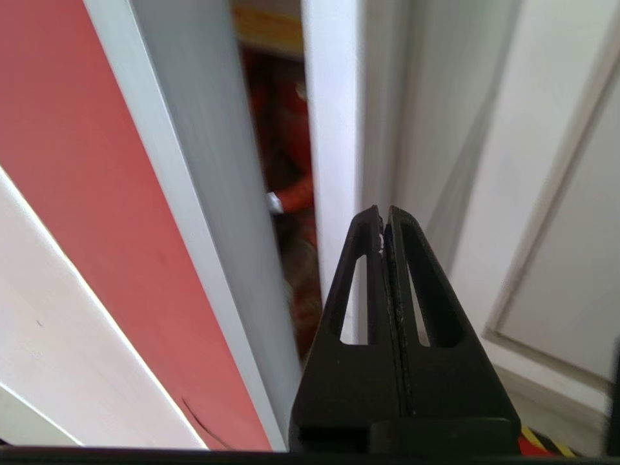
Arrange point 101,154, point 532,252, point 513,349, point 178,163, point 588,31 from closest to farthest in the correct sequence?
point 178,163 → point 101,154 → point 588,31 → point 532,252 → point 513,349

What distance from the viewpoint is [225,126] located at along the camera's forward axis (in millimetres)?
176

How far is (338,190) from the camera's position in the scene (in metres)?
0.198

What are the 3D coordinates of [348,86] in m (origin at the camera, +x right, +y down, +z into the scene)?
(0.015, -0.056, 0.161)

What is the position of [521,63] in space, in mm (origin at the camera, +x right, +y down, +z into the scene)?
(364, -291, 698)

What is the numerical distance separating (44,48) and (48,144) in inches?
2.77

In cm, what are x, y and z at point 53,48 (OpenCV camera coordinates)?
(-10.0, -7.3, 17.5)

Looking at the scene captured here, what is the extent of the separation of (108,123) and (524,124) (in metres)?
0.770

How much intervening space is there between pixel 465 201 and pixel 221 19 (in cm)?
83.9

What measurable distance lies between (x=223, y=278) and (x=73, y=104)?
10.4cm

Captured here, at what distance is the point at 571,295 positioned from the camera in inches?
39.11

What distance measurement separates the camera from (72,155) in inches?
9.00

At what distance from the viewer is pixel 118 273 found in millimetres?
314

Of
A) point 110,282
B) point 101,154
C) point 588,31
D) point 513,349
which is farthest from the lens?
point 513,349

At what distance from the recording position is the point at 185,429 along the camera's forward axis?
56.5 centimetres

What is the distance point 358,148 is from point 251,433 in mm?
365

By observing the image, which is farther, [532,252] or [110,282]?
[532,252]

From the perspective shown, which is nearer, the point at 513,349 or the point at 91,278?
the point at 91,278

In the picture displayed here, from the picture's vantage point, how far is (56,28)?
0.166 meters

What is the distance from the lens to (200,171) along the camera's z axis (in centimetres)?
18.0

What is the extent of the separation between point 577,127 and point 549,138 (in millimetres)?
47

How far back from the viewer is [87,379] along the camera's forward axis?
0.416 meters

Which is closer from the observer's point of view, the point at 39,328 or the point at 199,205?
the point at 199,205
